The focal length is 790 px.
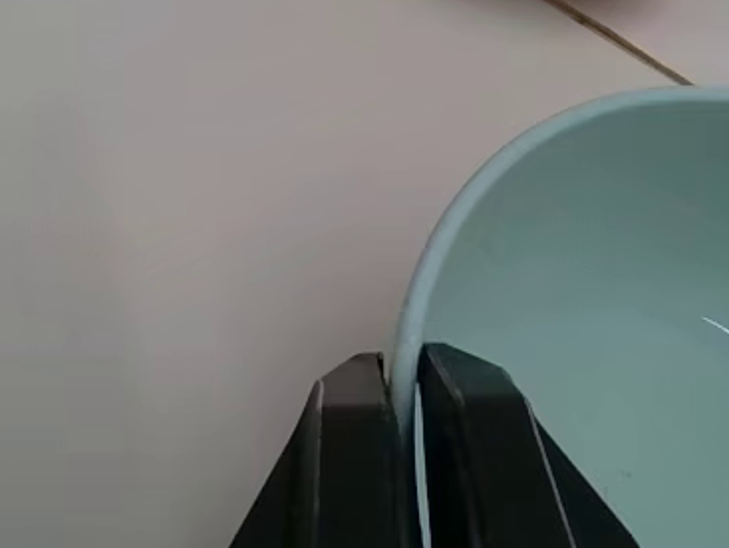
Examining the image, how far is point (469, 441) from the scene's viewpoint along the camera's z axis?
0.234 feet

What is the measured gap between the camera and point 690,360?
0.148 metres

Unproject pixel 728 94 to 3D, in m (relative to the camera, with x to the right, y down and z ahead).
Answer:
(0.056, -0.028, 0.121)

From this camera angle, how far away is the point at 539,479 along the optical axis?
6.8 centimetres

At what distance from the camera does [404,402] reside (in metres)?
0.086

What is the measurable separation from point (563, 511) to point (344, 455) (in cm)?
1.9

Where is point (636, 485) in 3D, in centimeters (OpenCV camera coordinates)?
(4.9, 3.8, 13.8)

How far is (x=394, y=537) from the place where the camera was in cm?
6.2

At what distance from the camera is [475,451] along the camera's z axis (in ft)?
0.230

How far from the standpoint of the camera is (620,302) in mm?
145

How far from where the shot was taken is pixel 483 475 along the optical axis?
0.068 m

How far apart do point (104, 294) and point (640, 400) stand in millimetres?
116

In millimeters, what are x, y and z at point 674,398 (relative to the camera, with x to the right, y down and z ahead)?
(58, 23, 145)

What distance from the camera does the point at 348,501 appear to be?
0.211ft
